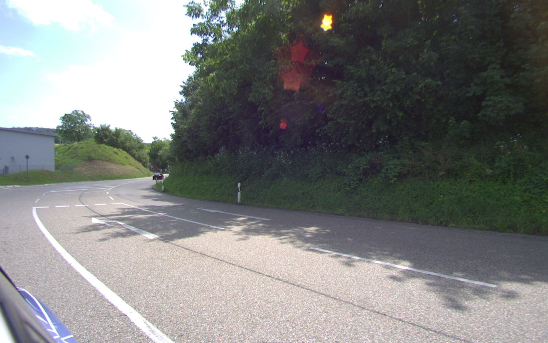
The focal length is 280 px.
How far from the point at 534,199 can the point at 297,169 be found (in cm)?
897

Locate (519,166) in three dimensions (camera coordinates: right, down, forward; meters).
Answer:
(7.63, -0.13, 8.70)

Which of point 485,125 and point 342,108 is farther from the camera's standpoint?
point 342,108

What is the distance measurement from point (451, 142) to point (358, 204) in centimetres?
415

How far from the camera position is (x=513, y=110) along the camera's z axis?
8.80 m

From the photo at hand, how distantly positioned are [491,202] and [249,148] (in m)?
14.0

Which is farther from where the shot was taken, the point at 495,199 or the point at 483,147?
the point at 483,147

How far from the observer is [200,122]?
23.6 metres

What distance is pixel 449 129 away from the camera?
11.6 metres

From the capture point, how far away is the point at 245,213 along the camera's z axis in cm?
1075

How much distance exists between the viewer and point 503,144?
30.6 ft

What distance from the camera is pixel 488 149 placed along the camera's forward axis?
9453 mm

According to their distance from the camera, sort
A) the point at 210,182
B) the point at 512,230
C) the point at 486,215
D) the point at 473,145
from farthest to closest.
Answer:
1. the point at 210,182
2. the point at 473,145
3. the point at 486,215
4. the point at 512,230

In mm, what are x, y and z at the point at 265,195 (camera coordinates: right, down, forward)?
(-207, 1221, 14596)

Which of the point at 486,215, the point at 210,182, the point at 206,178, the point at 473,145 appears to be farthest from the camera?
the point at 206,178

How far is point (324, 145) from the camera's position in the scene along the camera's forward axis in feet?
48.4

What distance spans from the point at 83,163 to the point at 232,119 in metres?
44.4

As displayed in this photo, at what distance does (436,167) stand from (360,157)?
3.03 m

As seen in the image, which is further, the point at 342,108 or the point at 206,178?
the point at 206,178

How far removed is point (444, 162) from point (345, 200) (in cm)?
366

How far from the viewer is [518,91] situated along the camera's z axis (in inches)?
371

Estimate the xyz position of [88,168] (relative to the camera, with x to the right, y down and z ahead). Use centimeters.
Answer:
(-3306, -34, 5201)

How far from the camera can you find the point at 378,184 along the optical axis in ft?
36.0
